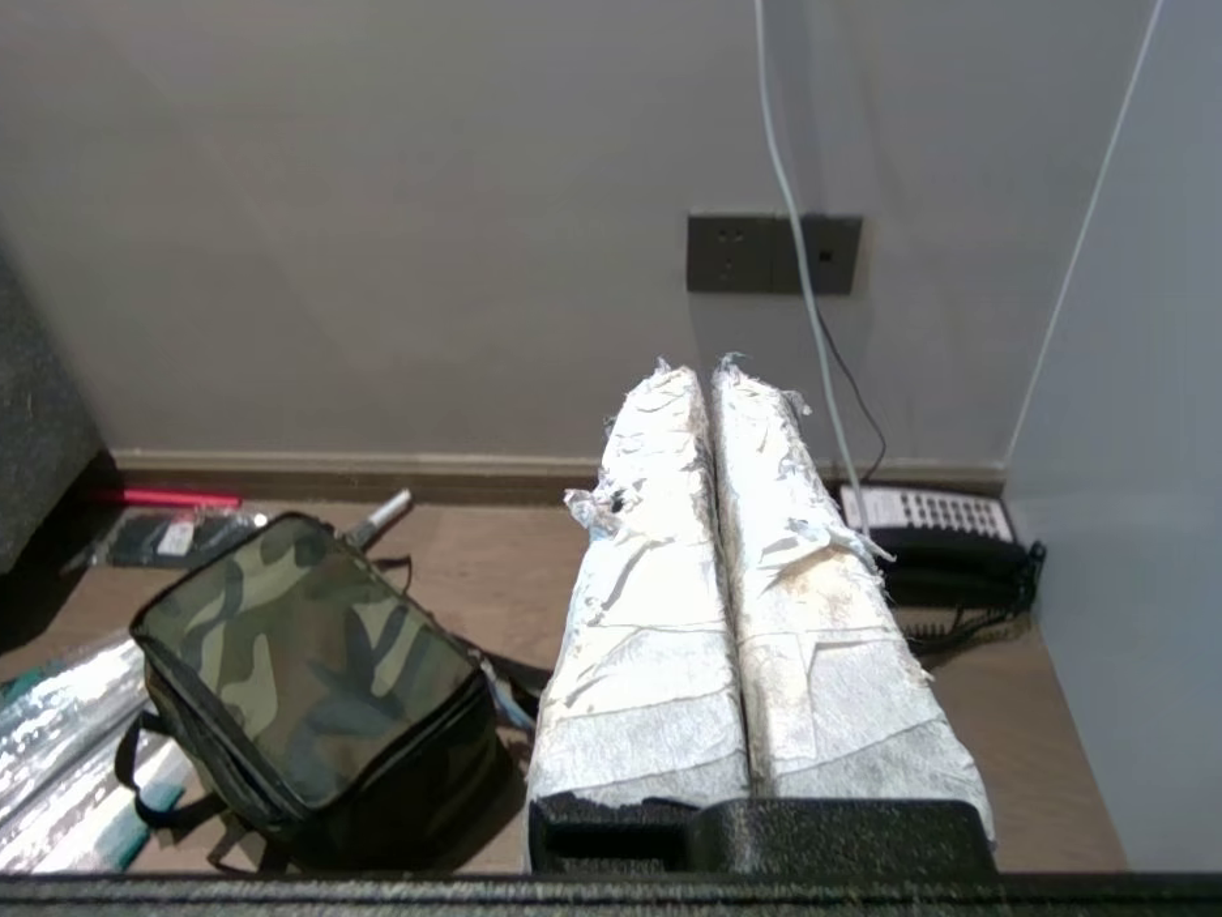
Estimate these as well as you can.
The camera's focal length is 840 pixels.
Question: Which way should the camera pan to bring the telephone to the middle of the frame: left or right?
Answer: Right

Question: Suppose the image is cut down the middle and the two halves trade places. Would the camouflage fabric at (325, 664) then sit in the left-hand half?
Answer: No

